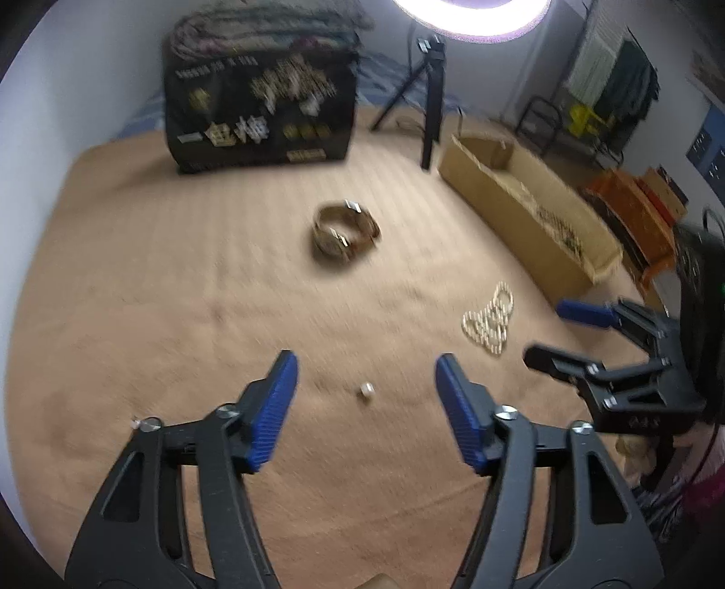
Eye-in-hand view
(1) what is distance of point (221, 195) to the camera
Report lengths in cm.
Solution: 27.3 cm.
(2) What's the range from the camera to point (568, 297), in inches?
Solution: 9.4 in.
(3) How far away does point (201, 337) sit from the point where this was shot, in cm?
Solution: 18.5 cm.
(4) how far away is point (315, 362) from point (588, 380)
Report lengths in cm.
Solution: 17.7 cm.
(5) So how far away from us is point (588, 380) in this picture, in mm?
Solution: 106 mm.
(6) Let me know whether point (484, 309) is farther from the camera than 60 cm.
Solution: No.
